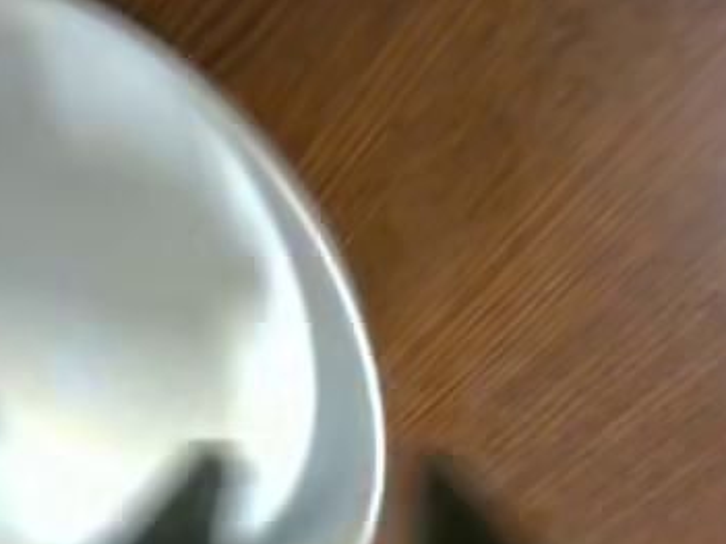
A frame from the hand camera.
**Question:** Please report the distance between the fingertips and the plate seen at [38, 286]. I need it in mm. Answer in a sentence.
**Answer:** The fingertips are 140 mm from the plate.

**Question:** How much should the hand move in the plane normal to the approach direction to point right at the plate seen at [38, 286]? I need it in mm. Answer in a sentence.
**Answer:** The gripper should go 85 mm to the left and 30 mm down.

